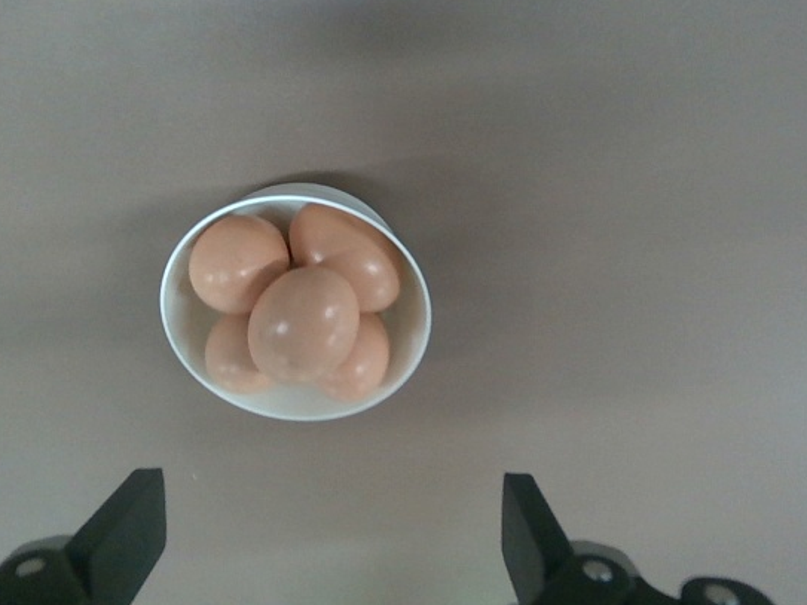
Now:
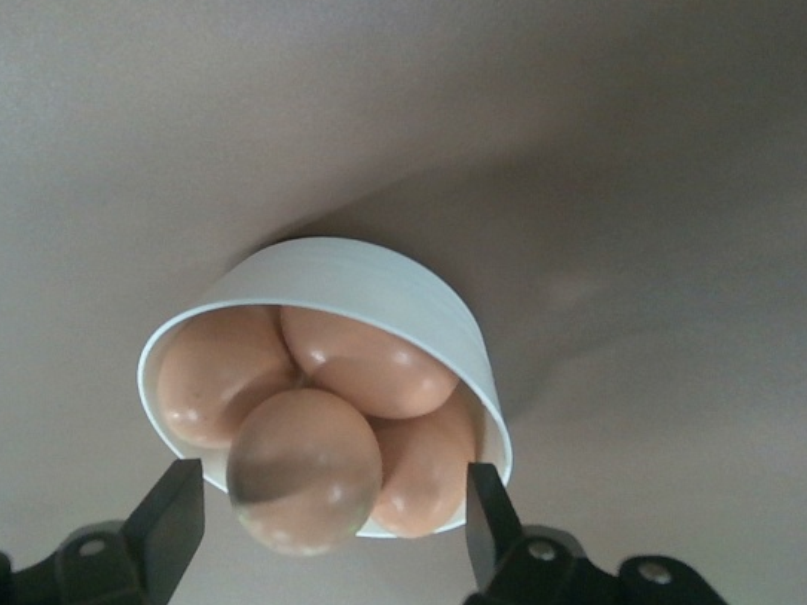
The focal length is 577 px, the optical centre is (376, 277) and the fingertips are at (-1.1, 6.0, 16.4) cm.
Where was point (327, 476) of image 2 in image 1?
[330, 324]
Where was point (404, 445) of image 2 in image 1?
[362, 328]
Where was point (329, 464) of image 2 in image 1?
[332, 315]
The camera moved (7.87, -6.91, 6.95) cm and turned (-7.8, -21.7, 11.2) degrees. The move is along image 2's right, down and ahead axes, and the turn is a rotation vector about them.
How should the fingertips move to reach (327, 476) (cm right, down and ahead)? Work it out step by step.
In image 1: (330, 324)
Lens distortion: small
Without the rotation = (330, 324) rotated by (7.8, 21.7, -11.2) degrees = (555, 231)
Disparity in y = 231 - 476 = -245 px
Pixels from centre = 231 - 277 = -46 px
Depth = (focal length * move down - pixels from centre * move ahead) / disparity = (577 * (-6.91) - (-46) * 6.95) / (-245) = (-3987.07 - (-319.7)) / (-245) = -3667.37 / (-245) = 15.0 cm
Right of the camera = (x - centre x) * depth / focal length = (327 - 376) * 15.0 / 577 = -1.3 cm
Down from the camera = (y - centre y) * depth / focal length = (476 - 277) * 15.0 / 577 = 5.2 cm
Offset = (right, down, depth) - fingertips = (-1.3, 5.2, 15.0) - (-1.1, 6.0, 16.4) = (-0.2, -0.8, -1.4) cm
If I closed now, would that point be between the fingertips? yes
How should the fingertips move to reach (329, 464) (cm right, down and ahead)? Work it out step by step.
In image 1: (332, 315)
Lens distortion: small
Without the rotation = (332, 315) rotated by (7.8, 21.7, -11.2) degrees = (556, 222)
Disparity in y = 222 - 464 = -242 px
Pixels from centre = 222 - 277 = -55 px
Depth = (focal length * move down - pixels from centre * move ahead) / disparity = (577 * (-6.91) - (-55) * 6.95) / (-242) = (-3987.07 - (-382.25)) / (-242) = -3604.82 / (-242) = 14.9 cm
Right of the camera = (x - centre x) * depth / focal length = (329 - 376) * 14.9 / 577 = -1.2 cm
Down from the camera = (y - centre y) * depth / focal length = (464 - 277) * 14.9 / 577 = 4.8 cm
Offset = (right, down, depth) - fingertips = (-1.2, 4.8, 14.9) - (-1.1, 6.0, 16.4) = (-0.1, -1.2, -1.5) cm
If I closed now, would that point be between the fingertips? maybe
